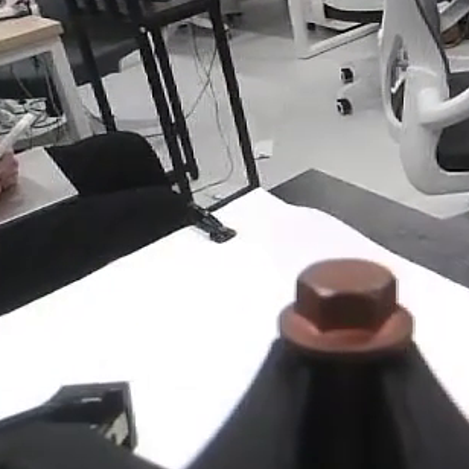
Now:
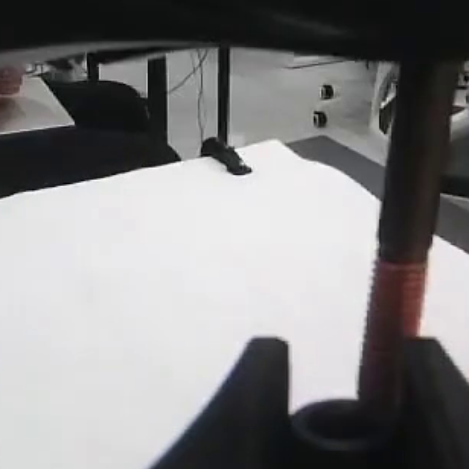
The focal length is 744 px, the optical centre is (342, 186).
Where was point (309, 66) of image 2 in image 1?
[324, 52]
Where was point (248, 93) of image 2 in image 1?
[269, 95]
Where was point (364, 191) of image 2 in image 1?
[356, 232]
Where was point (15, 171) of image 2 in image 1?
[27, 258]
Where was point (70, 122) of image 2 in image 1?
[74, 192]
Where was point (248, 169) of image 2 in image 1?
[232, 233]
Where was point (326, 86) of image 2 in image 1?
[344, 69]
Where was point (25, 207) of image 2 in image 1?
[0, 337]
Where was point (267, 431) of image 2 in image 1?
on the gripper
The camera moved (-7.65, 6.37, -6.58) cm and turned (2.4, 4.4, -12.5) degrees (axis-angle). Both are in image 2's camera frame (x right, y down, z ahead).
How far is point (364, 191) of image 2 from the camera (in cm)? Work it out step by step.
Match in image 1: (356, 232)
Lens distortion: small
With the camera's turn undone = (356, 232) rotated by (-2.4, -4.4, 12.5) degrees = (285, 259)
Shift in x = 285 - 364 = -79 px
Pixels from centre = 285 - 342 = -57 px
Depth = (focal length * move right - pixels from centre * move ahead) / shift = (744 * (-7.65) - (-57) * (-6.58)) / (-79) = (-5691.6 - 375.06) / (-79) = -6066.66 / (-79) = 76.8 cm
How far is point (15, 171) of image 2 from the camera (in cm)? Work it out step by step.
Match in image 1: (27, 258)
Lens distortion: small
With the camera's turn undone = (27, 258) rotated by (-2.4, -4.4, 12.5) degrees = (-56, 213)
Shift in x = -56 - 15 = -71 px
Pixels from centre = -56 - 342 = -398 px
Depth = (focal length * move right - pixels from centre * move ahead) / shift = (744 * (-7.65) - (-398) * (-6.58)) / (-71) = (-5691.6 - 2618.84) / (-71) = -8310.44 / (-71) = 117.0 cm
